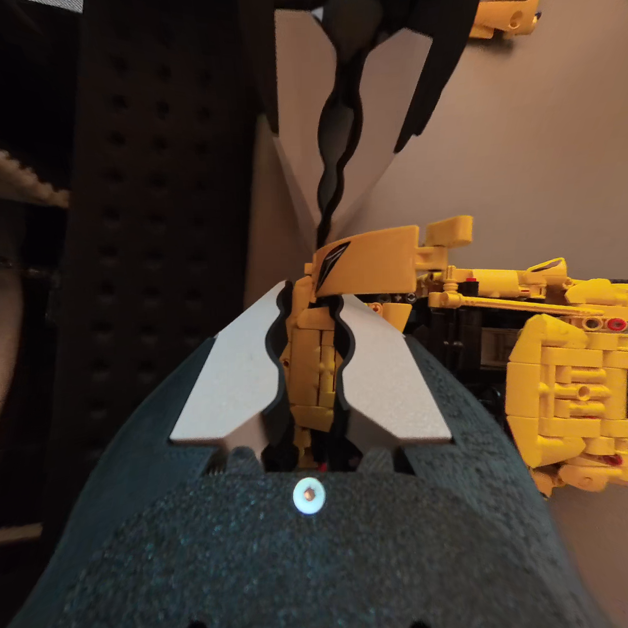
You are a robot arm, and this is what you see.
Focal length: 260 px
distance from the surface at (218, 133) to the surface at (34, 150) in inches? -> about 4.1 inches
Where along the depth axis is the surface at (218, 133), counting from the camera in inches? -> about 6.3 inches
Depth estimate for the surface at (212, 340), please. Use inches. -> about 3.7 inches
